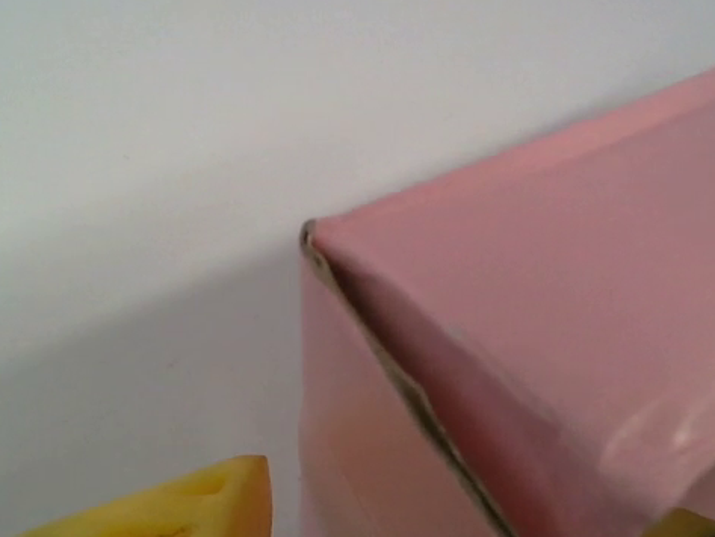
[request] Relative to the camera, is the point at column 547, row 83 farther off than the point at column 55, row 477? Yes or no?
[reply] yes
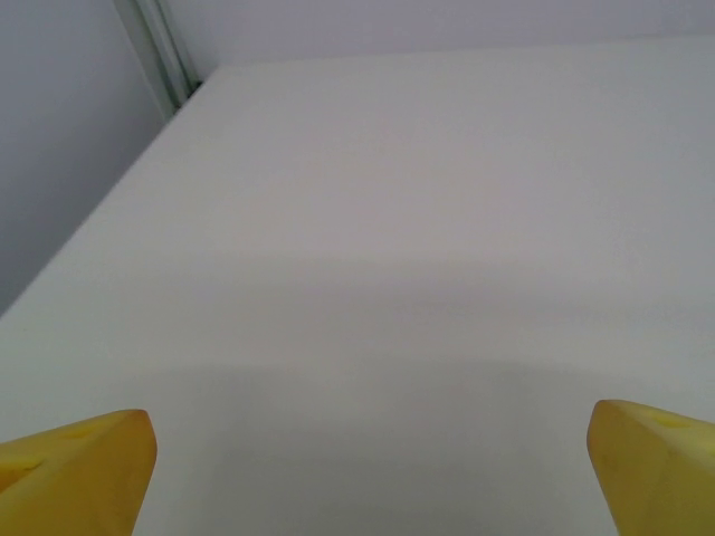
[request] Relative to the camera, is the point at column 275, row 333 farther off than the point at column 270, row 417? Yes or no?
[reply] yes
